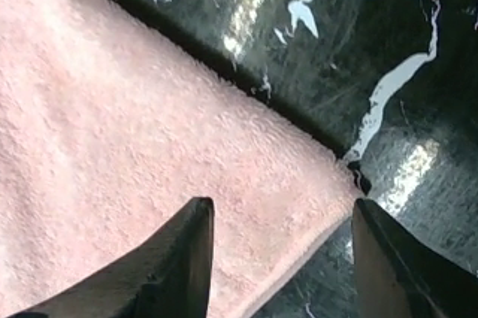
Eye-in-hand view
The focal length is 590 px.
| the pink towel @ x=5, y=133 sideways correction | 12cm left |
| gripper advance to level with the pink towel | 8cm |
